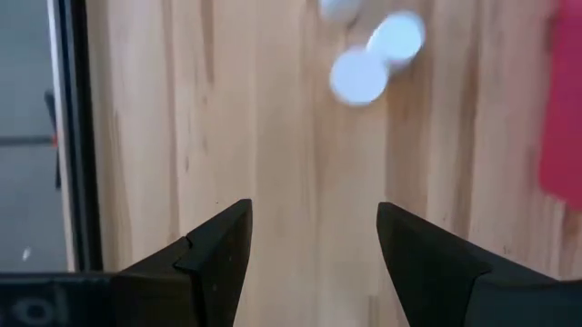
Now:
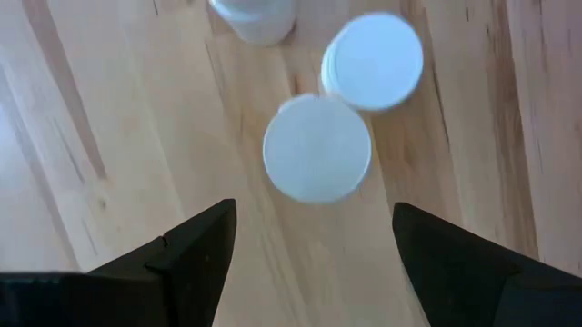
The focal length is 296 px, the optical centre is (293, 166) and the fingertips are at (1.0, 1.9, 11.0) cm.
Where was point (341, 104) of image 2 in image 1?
[376, 55]
